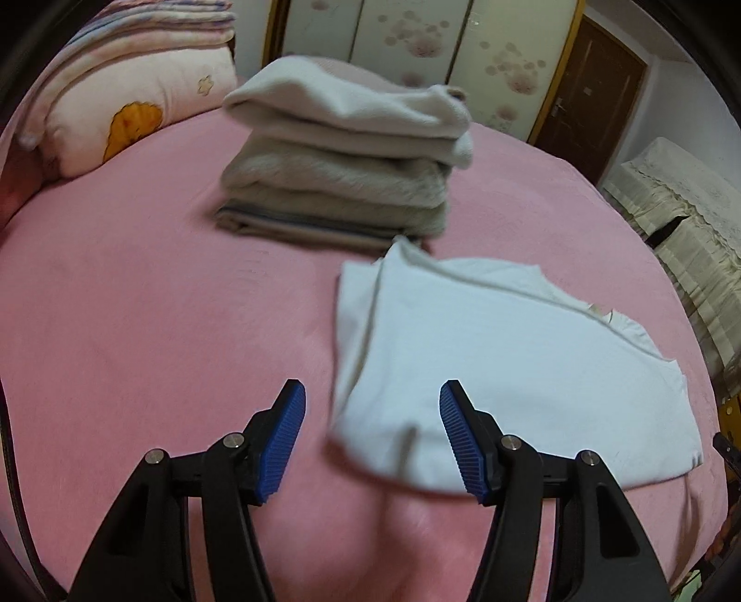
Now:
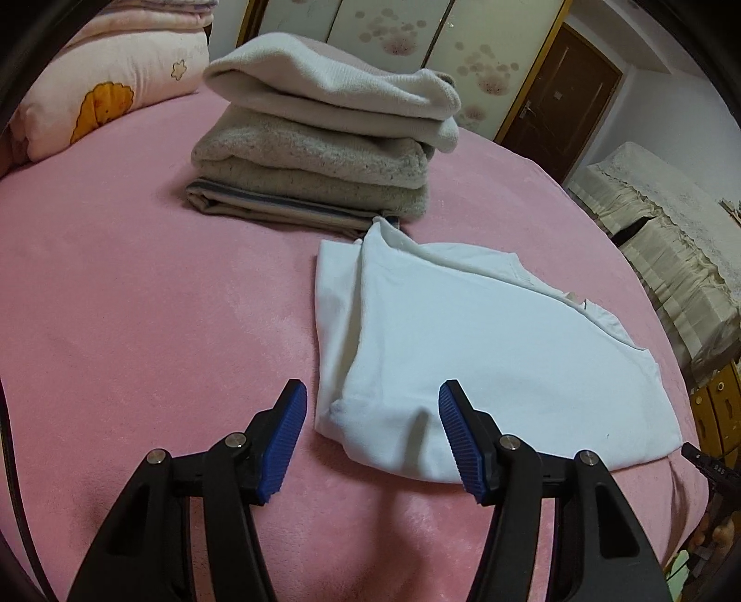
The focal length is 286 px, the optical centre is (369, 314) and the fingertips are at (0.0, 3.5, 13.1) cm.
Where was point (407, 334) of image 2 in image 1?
[420, 351]
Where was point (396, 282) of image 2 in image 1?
[412, 300]
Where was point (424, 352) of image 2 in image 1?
[436, 368]
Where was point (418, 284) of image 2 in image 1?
[435, 302]
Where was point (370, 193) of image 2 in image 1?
[391, 213]
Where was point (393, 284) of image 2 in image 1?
[408, 303]
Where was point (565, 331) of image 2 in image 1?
[584, 345]
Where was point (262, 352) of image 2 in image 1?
[285, 366]
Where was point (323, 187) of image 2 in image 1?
[346, 208]
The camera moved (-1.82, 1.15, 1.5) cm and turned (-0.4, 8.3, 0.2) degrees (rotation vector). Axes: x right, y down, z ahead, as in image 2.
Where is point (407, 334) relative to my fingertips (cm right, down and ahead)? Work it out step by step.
Same point in image 1: (420, 351)
Lens distortion: small
Without the rotation = (420, 351) rotated by (0.4, -8.3, -0.2) degrees = (378, 348)
Shift in x = 378 - 407 = -29 px
Pixels from centre = 378 - 369 = 9 px
Depth = (focal length * move right - pixels from centre * move ahead) / shift = (286 * (-1.82) - 9 * 1.5) / (-29) = (-520.52 - 13.5) / (-29) = -534.02 / (-29) = 18.4 cm
Right of the camera = (x - centre x) * depth / focal length = (407 - 369) * 18.4 / 286 = 2.4 cm
Down from the camera = (y - centre y) * depth / focal length = (334 - 314) * 18.4 / 286 = 1.3 cm
From the fingertips = (right, down, depth) - fingertips = (2.4, 1.3, 18.4) - (0.0, 3.5, 13.1) = (2.4, -2.2, 5.3) cm
Would the fingertips close on that exact spot? no
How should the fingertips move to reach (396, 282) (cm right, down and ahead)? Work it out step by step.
Same point in image 1: (412, 300)
Lens distortion: small
Without the rotation = (412, 300) rotated by (0.4, -8.3, -0.2) degrees = (370, 298)
Shift in x = 370 - 396 = -26 px
Pixels from centre = 370 - 369 = 1 px
Depth = (focal length * move right - pixels from centre * move ahead) / shift = (286 * (-1.82) - 1 * 1.5) / (-26) = (-520.52 - 1.5) / (-26) = -522.02 / (-26) = 20.1 cm
Right of the camera = (x - centre x) * depth / focal length = (396 - 369) * 20.1 / 286 = 1.9 cm
Down from the camera = (y - centre y) * depth / focal length = (282 - 314) * 20.1 / 286 = -2.2 cm
From the fingertips = (right, down, depth) - fingertips = (1.9, -2.2, 20.1) - (0.0, 3.5, 13.1) = (1.9, -5.7, 7.0) cm
Would the fingertips close on that exact spot? no
